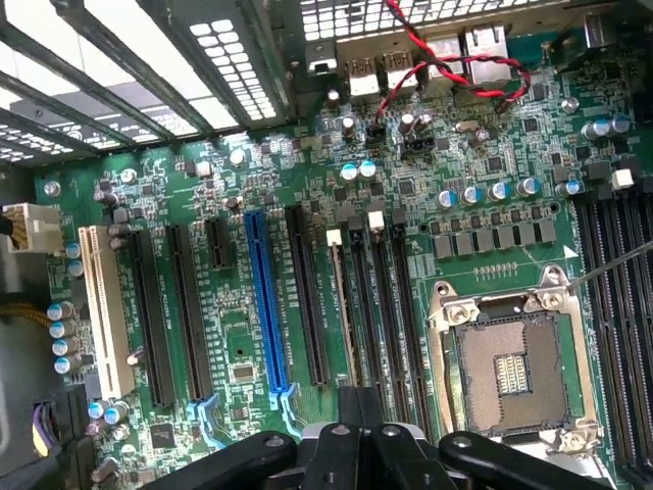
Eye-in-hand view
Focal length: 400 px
Distance of the spot at pixel [222, 445] from the lens?
a. 327 millimeters
b. 69 millimeters
c. 116 millimeters
d. 195 millimeters
d. 195 millimeters

Depth reading at the spot at pixel [453, 54]?
a. 290 millimeters
b. 175 millimeters
c. 482 millimeters
b. 175 millimeters

What is the depth value of the spot at pixel [124, 284]?
a. 210 millimeters
b. 99 millimeters
c. 444 millimeters
a. 210 millimeters

I'd like the distance from the camera to the spot at pixel [523, 101].
a. 202 millimeters
b. 138 millimeters
c. 94 millimeters
d. 64 millimeters
a. 202 millimeters

